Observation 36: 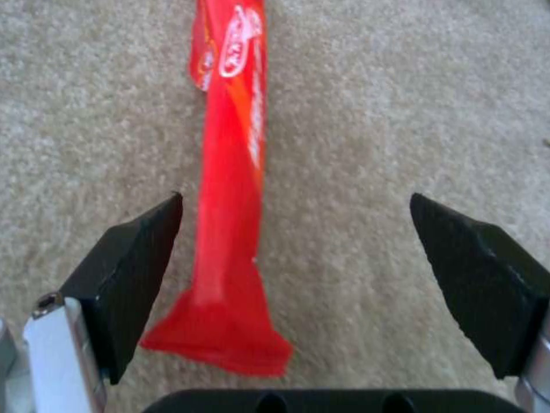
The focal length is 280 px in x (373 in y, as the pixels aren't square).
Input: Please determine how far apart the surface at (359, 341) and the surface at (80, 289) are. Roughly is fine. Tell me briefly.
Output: The distance is about 11 centimeters.
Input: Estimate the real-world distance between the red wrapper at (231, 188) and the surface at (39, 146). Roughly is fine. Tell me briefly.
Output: Somewhere around 9 centimeters.
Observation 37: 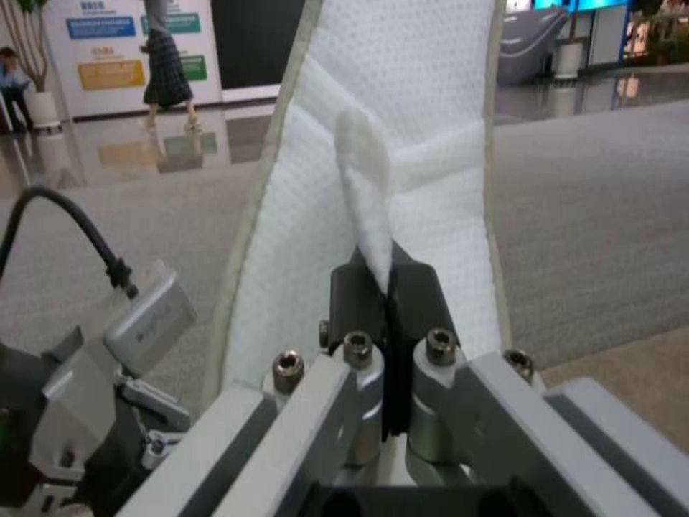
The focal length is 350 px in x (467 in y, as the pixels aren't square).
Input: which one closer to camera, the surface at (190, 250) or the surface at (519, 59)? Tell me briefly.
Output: The surface at (190, 250).
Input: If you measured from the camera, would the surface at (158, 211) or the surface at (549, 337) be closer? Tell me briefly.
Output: The surface at (549, 337) is nearer the lens.
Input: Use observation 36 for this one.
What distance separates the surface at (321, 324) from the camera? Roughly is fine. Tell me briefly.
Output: Close to 13 centimeters.
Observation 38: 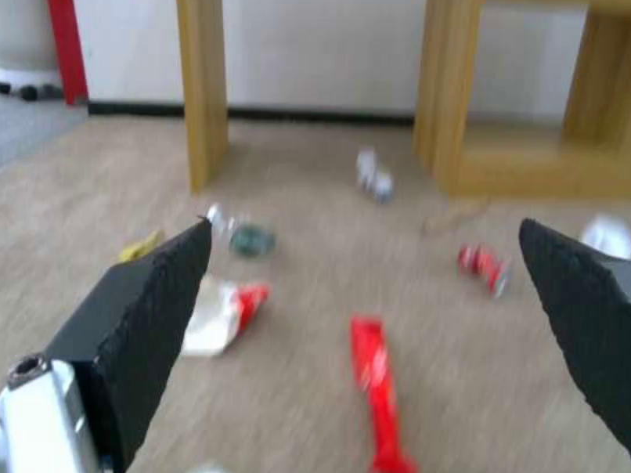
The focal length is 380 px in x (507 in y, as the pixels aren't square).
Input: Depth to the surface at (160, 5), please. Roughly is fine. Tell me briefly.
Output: 140 centimeters.
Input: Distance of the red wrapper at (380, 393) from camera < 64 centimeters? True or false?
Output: true
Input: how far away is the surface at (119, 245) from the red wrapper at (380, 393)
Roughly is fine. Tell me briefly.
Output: I'd say 59 centimeters.
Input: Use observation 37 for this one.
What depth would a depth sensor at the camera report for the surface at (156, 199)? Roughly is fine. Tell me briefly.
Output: Roughly 180 centimeters.
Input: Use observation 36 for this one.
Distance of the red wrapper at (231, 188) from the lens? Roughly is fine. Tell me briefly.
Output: It's 11 centimeters away.
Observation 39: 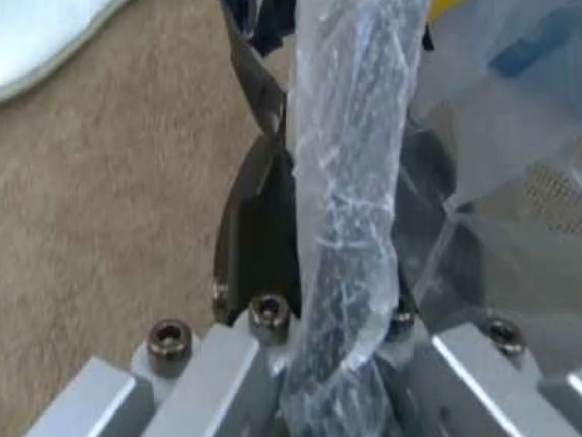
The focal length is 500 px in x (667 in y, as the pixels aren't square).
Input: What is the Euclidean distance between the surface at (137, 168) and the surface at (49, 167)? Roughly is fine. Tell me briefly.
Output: Roughly 7 centimeters in a straight line.
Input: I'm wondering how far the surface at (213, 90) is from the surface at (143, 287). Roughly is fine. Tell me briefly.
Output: Straight line: 14 centimeters.
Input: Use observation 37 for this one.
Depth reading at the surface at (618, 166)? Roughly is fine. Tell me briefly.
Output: That's 164 centimeters.
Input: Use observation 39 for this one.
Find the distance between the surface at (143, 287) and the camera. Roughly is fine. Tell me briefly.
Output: The surface at (143, 287) sits about 37 centimeters away.
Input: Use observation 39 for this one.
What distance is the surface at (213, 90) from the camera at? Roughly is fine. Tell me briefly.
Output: 42 centimeters from the camera.
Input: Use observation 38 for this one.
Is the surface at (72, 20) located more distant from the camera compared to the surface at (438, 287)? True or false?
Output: true
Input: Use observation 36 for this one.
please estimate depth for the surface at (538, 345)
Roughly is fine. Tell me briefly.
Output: Estimated at 7 centimeters.
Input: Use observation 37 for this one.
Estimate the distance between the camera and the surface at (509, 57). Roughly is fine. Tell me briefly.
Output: 410 centimeters, roughly.
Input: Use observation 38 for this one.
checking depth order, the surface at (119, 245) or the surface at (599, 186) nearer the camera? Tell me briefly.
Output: The surface at (119, 245) sits closer.
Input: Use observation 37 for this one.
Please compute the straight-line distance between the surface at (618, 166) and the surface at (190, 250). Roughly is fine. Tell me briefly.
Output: It comes to 196 centimeters.
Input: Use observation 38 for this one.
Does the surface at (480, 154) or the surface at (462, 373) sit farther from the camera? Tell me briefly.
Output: That's the surface at (480, 154).
